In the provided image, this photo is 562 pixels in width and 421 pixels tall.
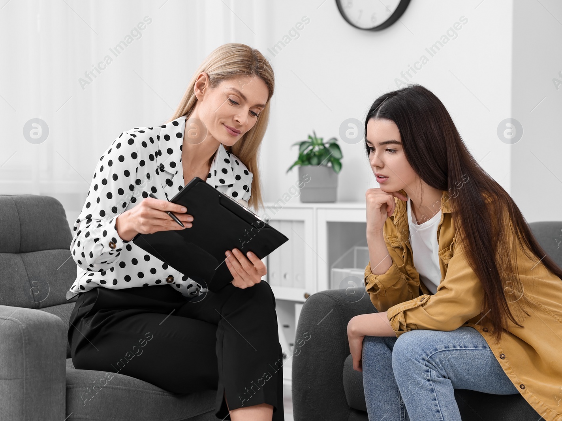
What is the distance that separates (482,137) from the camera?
7.96 ft

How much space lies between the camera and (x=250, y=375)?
118 cm

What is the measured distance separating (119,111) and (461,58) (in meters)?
1.50

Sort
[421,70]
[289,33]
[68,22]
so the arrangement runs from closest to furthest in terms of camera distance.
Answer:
[68,22] < [421,70] < [289,33]

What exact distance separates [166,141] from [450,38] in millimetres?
1613

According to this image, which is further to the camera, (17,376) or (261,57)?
(261,57)

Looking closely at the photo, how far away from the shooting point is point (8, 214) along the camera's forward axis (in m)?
1.65

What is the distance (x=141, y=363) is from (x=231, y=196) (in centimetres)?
52

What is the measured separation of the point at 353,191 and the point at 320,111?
1.51 ft

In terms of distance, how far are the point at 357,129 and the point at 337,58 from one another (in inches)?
15.4

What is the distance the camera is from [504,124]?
2.36 meters

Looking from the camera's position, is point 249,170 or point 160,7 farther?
point 160,7

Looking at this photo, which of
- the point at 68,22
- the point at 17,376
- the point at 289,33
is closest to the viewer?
the point at 17,376

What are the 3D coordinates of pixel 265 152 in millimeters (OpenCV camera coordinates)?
(-86, -322, 3150)

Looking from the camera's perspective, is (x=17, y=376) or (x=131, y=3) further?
(x=131, y=3)

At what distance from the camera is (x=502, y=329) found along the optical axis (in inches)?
48.4

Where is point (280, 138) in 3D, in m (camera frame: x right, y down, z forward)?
(0.00, -0.40, 3.13)

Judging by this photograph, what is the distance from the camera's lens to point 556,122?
2.54m

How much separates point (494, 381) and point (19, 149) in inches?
67.1

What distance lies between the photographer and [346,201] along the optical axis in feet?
9.44

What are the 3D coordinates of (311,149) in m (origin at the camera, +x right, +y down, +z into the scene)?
(0.15, -0.29, 2.70)

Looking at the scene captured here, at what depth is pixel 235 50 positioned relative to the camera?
4.59ft

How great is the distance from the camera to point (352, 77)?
284 cm
